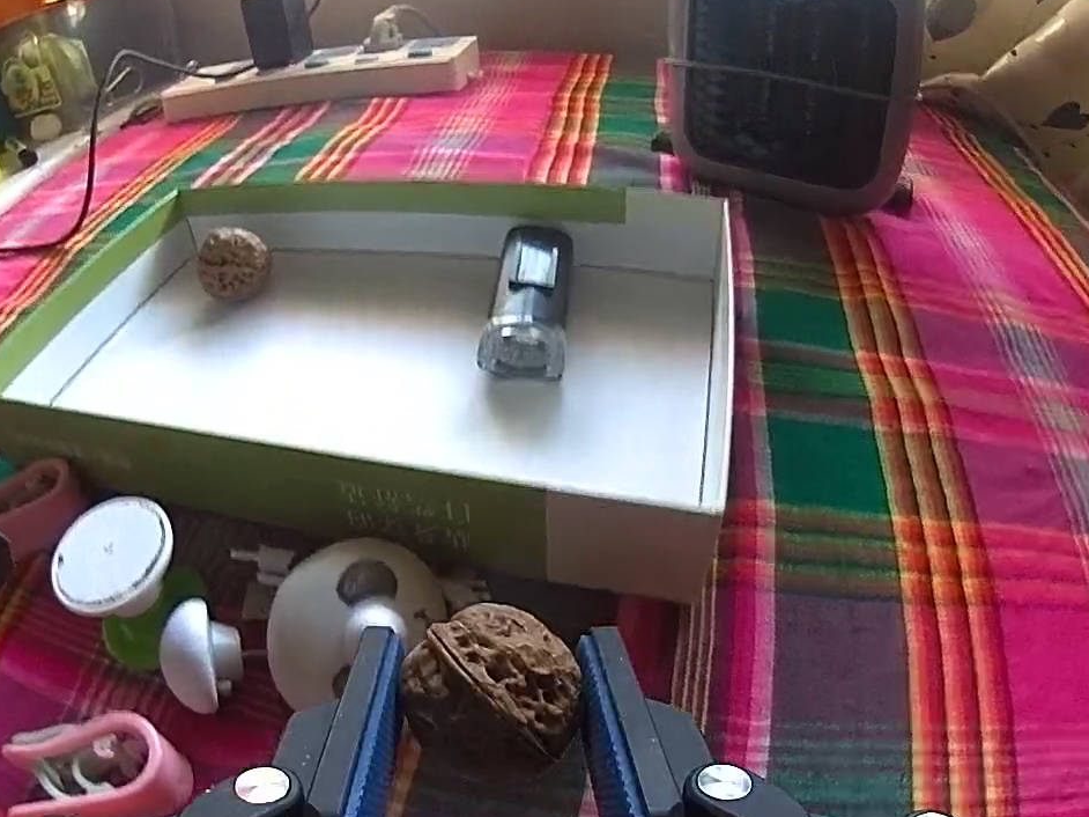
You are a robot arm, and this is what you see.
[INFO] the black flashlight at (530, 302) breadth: 2.4cm.
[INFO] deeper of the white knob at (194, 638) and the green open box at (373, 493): The green open box.
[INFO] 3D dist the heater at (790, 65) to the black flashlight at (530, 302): 17.4cm.
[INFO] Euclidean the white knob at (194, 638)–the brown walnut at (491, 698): 7.7cm.
